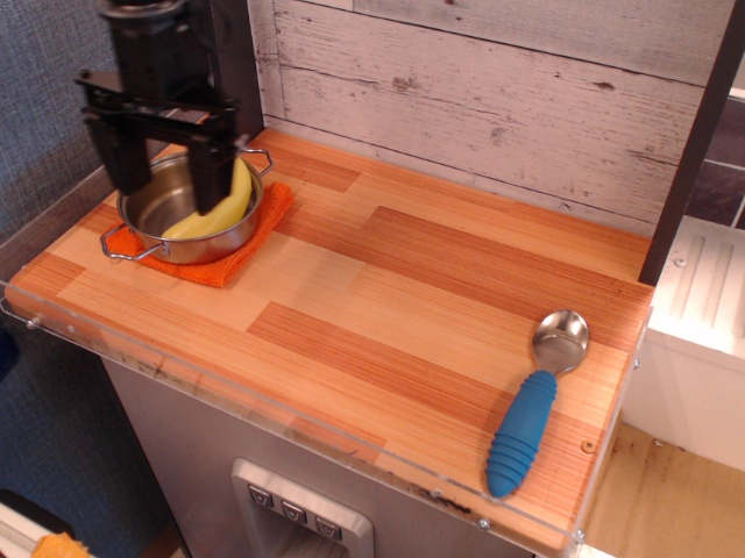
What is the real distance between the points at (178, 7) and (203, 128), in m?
0.059
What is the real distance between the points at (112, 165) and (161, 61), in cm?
7.8
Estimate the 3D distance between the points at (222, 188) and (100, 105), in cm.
8.0
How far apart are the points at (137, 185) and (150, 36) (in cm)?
10.5
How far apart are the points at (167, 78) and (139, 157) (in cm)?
7.2
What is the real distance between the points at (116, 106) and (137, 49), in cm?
5.5
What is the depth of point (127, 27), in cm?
34.6
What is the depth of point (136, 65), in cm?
35.7
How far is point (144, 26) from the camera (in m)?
0.341
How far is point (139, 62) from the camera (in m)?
0.355
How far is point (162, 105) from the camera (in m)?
0.365
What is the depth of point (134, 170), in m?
0.416
